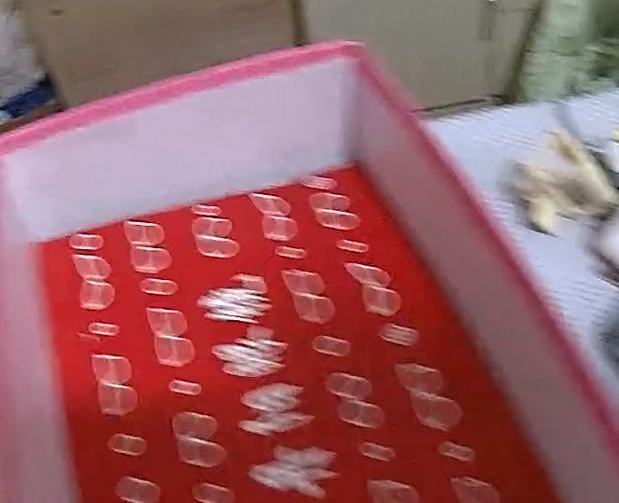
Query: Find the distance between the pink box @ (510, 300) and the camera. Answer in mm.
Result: 268 mm
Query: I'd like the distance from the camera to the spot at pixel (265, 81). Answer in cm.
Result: 36.3 cm
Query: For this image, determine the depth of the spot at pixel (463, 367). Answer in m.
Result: 0.306 m
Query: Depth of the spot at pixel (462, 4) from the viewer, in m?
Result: 1.237 m
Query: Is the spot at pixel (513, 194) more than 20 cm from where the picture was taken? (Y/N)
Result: Y
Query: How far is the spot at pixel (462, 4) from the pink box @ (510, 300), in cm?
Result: 110.5 cm
